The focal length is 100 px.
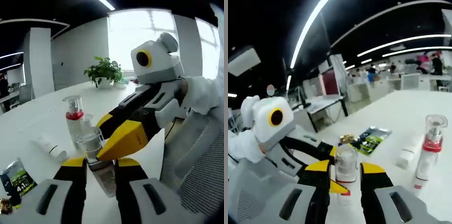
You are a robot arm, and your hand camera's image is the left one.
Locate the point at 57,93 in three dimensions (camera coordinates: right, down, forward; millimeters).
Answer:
(-579, -200, 929)

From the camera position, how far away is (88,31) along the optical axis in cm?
207.8

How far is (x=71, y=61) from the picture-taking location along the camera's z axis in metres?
2.650

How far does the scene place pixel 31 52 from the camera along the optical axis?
159.8 cm

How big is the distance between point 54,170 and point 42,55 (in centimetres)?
304.9

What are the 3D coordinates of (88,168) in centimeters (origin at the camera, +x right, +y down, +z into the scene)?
(-5.7, 14.6, 21.8)

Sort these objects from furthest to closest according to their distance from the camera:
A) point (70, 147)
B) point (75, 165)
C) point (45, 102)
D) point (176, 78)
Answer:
1. point (45, 102)
2. point (70, 147)
3. point (176, 78)
4. point (75, 165)

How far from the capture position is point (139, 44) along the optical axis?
1887 mm

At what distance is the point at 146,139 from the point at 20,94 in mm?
2363

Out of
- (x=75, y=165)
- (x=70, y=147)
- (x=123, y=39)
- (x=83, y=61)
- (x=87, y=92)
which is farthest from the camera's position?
(x=83, y=61)

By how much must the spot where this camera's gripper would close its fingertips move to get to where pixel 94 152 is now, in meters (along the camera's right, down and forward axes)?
(-0.001, -0.011, -0.034)

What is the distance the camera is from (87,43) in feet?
7.407

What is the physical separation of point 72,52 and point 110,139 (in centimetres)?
332.6

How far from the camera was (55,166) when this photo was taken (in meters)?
0.207

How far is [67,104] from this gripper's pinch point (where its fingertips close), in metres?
0.132

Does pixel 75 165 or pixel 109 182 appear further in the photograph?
pixel 109 182

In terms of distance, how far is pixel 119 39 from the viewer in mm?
1996

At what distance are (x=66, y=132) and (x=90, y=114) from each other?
0.174 meters

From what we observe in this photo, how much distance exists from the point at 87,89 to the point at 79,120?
0.862m

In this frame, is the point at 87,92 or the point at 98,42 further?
the point at 98,42

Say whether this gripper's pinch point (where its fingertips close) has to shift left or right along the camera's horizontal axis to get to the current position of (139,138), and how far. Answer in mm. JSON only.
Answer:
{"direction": "right", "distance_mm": 40}

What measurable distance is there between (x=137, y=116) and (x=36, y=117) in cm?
58.2

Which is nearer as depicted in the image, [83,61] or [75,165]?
[75,165]

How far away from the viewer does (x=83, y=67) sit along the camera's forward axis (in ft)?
8.507

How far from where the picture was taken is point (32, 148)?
247 millimetres

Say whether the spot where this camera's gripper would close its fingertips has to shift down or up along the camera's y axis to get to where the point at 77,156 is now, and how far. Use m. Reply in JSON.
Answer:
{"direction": "down", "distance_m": 0.080}

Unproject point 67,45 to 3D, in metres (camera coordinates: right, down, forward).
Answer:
(-1.397, -2.230, 2.483)
